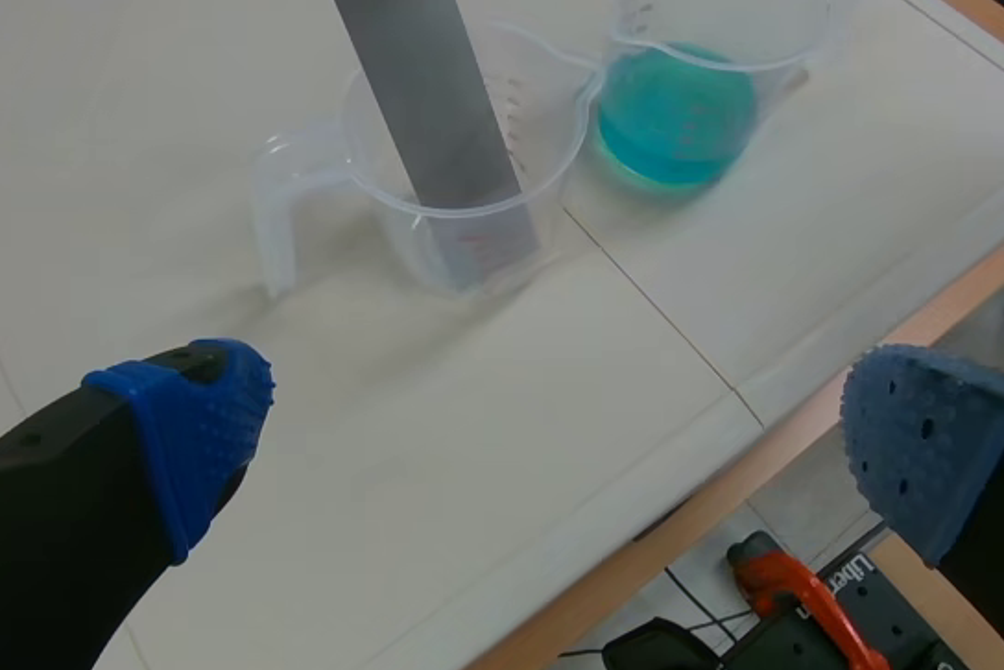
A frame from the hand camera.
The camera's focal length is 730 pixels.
Query: Give the depth of the blue solution @ (678, 119) relative to the camera. Answer in centimeters.
Result: Roughly 31.4 centimetres.
Query: Does a 4.2 centimetres opening suffice to grasp the blue solution @ (678, 119) across its width?
Result: No.
